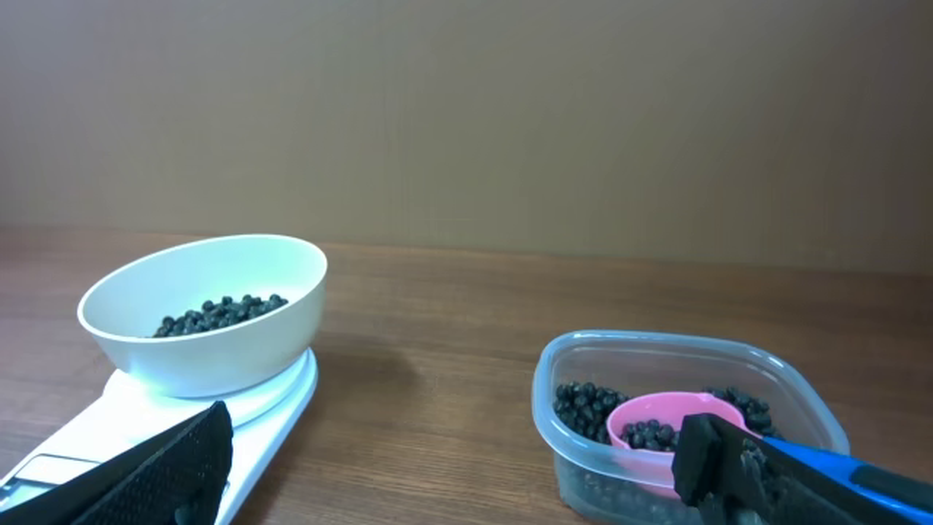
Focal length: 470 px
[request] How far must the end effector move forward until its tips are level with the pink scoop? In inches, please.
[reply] 6.5
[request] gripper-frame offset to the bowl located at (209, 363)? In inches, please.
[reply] 6.3 to the left / 4.3 down / 6.7 forward
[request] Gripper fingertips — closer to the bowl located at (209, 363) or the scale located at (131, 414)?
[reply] bowl
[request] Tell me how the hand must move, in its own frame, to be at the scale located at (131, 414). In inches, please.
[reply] 8.9 to the left / 6.2 down / 6.9 forward
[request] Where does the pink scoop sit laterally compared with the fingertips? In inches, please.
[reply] 5.1 to the right
